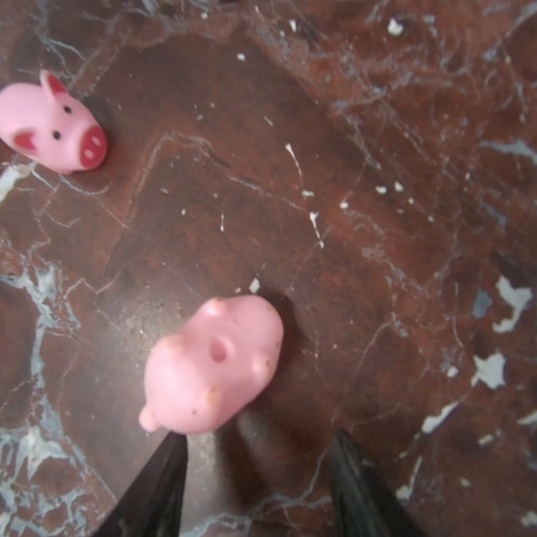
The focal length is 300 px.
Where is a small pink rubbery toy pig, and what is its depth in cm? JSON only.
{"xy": [212, 364], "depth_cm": 8.6}
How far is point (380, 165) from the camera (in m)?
0.116
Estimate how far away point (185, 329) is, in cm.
9.2
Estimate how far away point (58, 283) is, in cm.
13.9
